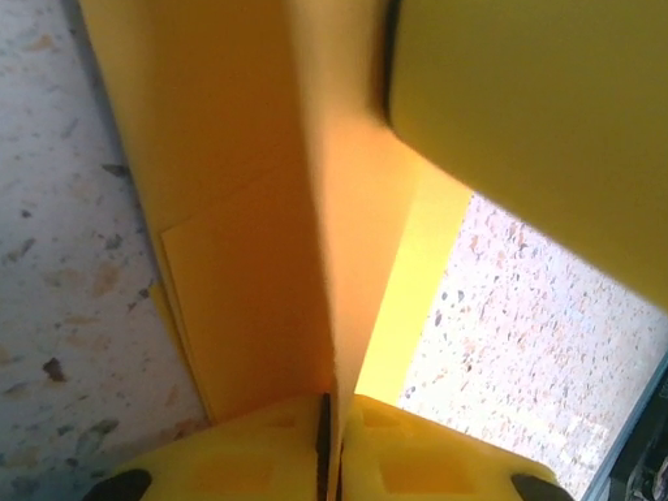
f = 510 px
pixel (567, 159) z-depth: 3.5 centimetres.
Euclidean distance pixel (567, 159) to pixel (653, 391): 40.2 centimetres.
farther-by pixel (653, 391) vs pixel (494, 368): 20.7 centimetres.
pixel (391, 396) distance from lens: 11.7 centimetres.
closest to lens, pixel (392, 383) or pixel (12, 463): Pixel (12, 463).
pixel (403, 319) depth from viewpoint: 11.0 centimetres.
